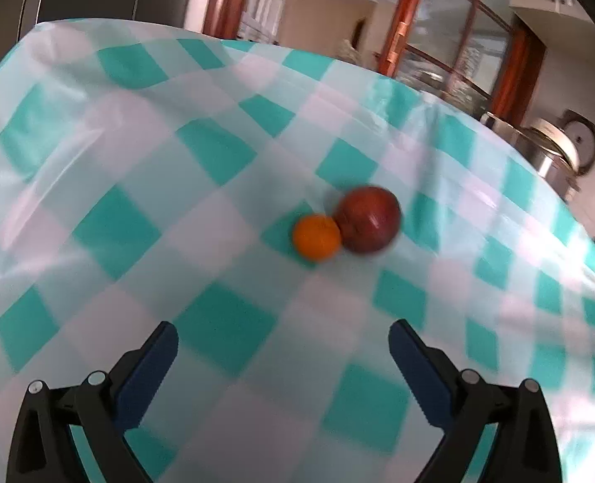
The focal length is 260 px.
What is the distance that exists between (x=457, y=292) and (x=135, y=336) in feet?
1.074

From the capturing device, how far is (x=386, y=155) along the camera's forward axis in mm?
290

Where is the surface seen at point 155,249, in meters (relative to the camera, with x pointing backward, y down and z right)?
(-0.189, 0.006, -0.117)

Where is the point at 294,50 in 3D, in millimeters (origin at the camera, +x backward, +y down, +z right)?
(-278, -260, 0)

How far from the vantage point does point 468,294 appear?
26.2cm

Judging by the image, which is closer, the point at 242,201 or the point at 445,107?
the point at 242,201

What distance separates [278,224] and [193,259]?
8.6 centimetres

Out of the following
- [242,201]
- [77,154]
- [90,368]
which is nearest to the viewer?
[90,368]

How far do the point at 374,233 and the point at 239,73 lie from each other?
0.884 feet

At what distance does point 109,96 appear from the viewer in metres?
0.130

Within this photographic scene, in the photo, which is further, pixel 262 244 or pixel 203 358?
pixel 262 244

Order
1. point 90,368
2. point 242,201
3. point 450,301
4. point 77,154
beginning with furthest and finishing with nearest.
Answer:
point 450,301, point 242,201, point 77,154, point 90,368

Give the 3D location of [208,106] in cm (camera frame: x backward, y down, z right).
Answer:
(-21.2, -13.1, -8.4)

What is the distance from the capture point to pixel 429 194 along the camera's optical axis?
275 mm

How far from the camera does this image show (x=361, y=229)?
23.3cm

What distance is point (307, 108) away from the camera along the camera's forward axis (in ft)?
0.953

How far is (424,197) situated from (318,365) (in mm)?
226

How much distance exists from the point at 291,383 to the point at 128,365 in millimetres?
113

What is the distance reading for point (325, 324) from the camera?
192 mm

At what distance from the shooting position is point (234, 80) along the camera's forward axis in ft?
0.906

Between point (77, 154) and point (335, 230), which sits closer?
point (77, 154)

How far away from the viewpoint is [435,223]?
0.274 m

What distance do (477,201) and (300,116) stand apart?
0.798ft
